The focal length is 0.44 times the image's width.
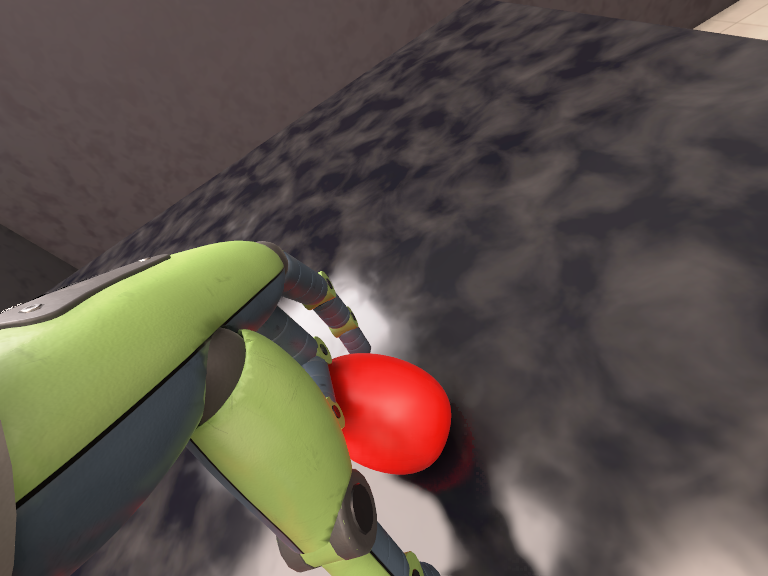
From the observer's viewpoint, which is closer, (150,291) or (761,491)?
(150,291)

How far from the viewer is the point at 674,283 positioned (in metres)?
0.177

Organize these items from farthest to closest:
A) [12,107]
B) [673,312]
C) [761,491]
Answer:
[12,107] > [673,312] > [761,491]

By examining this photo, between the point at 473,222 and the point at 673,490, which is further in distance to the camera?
the point at 473,222

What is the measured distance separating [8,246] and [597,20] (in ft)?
5.877

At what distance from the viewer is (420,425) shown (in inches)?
6.09

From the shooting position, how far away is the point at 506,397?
0.597 ft

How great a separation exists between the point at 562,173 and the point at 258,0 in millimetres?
1216

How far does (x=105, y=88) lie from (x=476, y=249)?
1.386m

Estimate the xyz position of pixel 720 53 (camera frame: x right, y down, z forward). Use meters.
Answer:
(0.242, -0.169, 0.254)

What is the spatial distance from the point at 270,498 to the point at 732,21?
2.166m

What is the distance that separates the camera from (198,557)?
209mm

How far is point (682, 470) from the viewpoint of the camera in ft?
0.447

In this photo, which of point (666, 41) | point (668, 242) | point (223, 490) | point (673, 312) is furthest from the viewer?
point (666, 41)

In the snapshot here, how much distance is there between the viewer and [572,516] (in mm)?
143

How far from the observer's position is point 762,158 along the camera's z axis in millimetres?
194

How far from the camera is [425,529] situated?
16.4 cm

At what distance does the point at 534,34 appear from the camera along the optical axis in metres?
0.401

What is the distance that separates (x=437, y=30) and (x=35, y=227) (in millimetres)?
1573

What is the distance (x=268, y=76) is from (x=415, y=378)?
132.2 centimetres

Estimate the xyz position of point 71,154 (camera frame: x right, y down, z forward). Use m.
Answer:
(-1.049, -0.448, 1.182)

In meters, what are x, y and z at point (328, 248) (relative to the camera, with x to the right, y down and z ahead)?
(-0.053, -0.038, 0.338)

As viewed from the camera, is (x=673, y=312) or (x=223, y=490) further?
(x=223, y=490)
